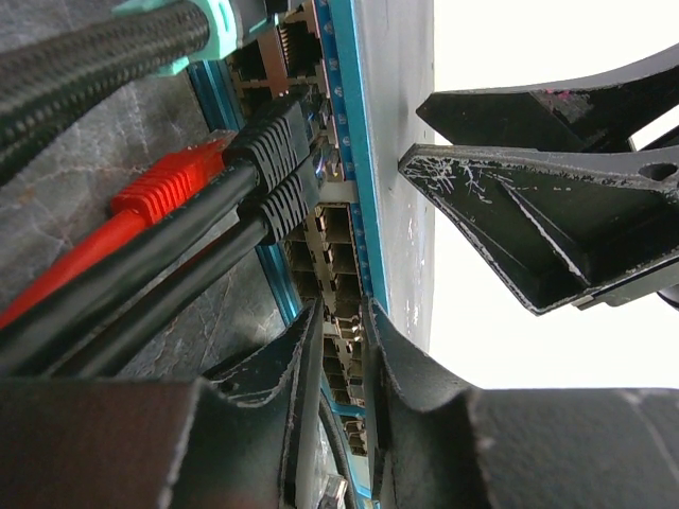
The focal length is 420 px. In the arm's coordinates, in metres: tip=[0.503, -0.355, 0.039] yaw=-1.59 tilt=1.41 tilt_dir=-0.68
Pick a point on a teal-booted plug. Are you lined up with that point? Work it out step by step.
Teal-booted plug: pixel (223, 42)
Spot straight below the gripper: (271, 306)
Error right in the image ≈ -0.085 m
Error up in the image ≈ 0.052 m
Image right, in the arm's axes = (cos(yaw), sin(yaw)) = (cos(-1.59), sin(-1.59)) = (-0.019, -1.000)
Image up, in the arm's axes = (-sin(yaw), cos(yaw)) = (1.000, -0.019)
Move = error right · image right + error up · image up = -0.085 · (-0.019, -1.000) + 0.052 · (1.000, -0.019) = (0.054, 0.084) m
Target = tip + move = (0.503, -0.355) + (0.054, 0.084) = (0.557, -0.271) m
Distance to move = √(0.054² + 0.084²) = 0.100 m
Lined up (within 0.02 m)? 0.100 ≥ 0.02, so no
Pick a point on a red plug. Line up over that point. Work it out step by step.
Red plug: pixel (185, 172)
Spot straight below the gripper: (271, 306)
Error right in the image ≈ -0.071 m
Error up in the image ≈ 0.036 m
Image right, in the arm's axes = (cos(yaw), sin(yaw)) = (cos(-1.59), sin(-1.59)) = (-0.019, -1.000)
Image up, in the arm's axes = (-sin(yaw), cos(yaw)) = (1.000, -0.019)
Move = error right · image right + error up · image up = -0.071 · (-0.019, -1.000) + 0.036 · (1.000, -0.019) = (0.037, 0.070) m
Target = tip + move = (0.503, -0.355) + (0.037, 0.070) = (0.540, -0.285) m
Distance to move = √(0.037² + 0.070²) = 0.079 m
Lined up before moving (within 0.02 m)? 0.079 ≥ 0.02, so no
